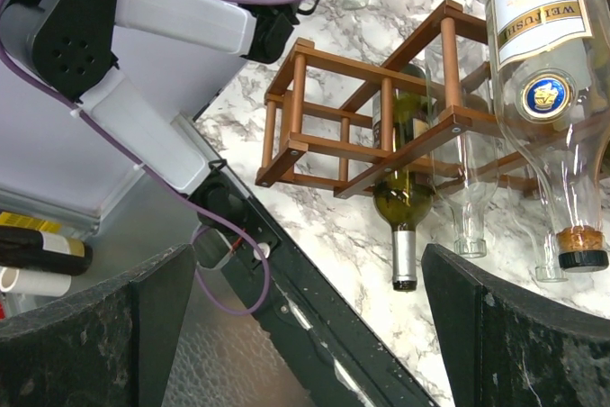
The straight-line distance between the gripper tips and the green wine bottle near <404, 192> is 33 centimeters.
The gap between the jaw tips and the blue-and-gold round emblem near <547, 88> is about 22 centimeters.
Looking through the camera, the rack near <449, 24> is about 36 centimeters away.
Measured against the claw, the rack near <449, 24> lies right.
